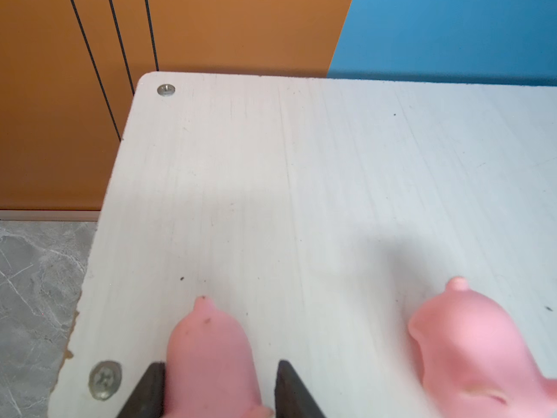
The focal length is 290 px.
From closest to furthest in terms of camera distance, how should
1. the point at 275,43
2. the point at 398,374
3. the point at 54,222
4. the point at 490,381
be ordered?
the point at 490,381 → the point at 398,374 → the point at 275,43 → the point at 54,222

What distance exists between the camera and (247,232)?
0.454 ft

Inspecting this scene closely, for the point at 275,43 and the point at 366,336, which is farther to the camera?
the point at 275,43

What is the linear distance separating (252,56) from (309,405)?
33.2 centimetres

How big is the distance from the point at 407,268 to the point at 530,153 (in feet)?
0.38

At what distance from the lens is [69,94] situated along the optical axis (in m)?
0.32

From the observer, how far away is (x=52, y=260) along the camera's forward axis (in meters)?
0.43

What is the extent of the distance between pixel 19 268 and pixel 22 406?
0.20 metres

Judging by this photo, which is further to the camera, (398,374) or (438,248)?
(438,248)

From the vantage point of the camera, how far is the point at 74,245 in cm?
45.0

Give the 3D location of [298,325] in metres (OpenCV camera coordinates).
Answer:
(0.007, 0.044, 0.121)

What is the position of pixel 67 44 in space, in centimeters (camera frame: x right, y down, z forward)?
(-23.0, -16.9, 27.7)

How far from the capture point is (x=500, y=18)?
352 mm

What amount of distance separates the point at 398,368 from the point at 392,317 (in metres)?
0.02

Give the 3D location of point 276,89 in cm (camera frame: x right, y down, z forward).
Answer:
(-0.3, -7.6, 20.0)

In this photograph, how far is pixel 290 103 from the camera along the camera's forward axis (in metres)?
0.20

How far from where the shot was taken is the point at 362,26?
329 mm

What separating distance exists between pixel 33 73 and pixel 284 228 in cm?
36.4

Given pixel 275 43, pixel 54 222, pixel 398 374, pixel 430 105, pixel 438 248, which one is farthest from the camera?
pixel 54 222

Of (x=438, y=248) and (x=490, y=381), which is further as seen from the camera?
(x=438, y=248)

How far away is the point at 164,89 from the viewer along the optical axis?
0.597 feet

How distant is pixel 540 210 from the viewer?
179 mm

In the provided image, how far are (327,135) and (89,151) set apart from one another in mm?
386
